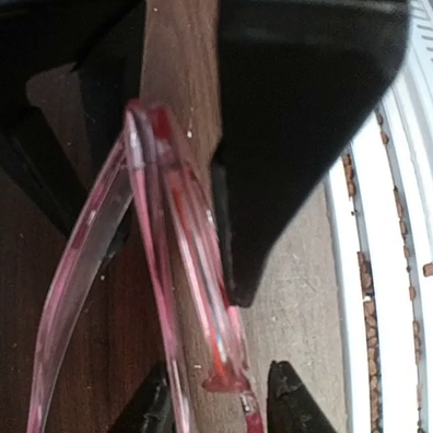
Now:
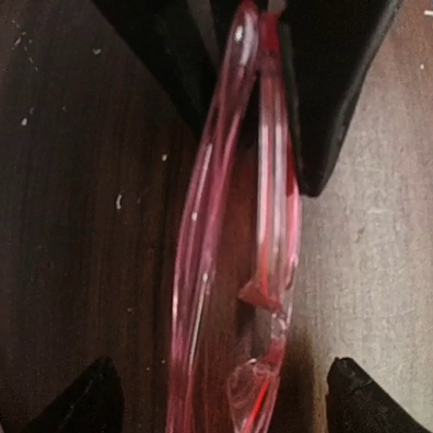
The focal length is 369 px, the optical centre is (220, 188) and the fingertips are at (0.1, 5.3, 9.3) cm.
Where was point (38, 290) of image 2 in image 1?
[18, 377]
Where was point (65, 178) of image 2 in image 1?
[29, 293]
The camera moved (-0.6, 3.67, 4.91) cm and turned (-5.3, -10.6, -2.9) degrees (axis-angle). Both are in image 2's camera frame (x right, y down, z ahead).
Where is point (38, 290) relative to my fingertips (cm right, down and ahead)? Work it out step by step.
Match in image 1: (18, 377)
Lens distortion: too large to triangulate
Estimated depth ≈ 12.7 cm
Right of the camera ≈ -7.0 cm
Down from the camera ≈ 3.9 cm
Offset = (right, down, depth) − fingertips = (-7.0, 3.9, 12.7) − (0.1, 5.3, 9.3) = (-7.1, -1.4, 3.4) cm
Would closing now pinch that exact spot? no
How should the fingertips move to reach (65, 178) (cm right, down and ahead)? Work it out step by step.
Match in image 1: (29, 293)
Lens distortion: too large to triangulate
Estimated depth ≈ 13.7 cm
Right of the camera ≈ -6.1 cm
Down from the camera ≈ -0.4 cm
Offset = (right, down, depth) − fingertips = (-6.1, -0.4, 13.7) − (0.1, 5.3, 9.3) = (-6.2, -5.7, 4.4) cm
Would closing now pinch that exact spot? no
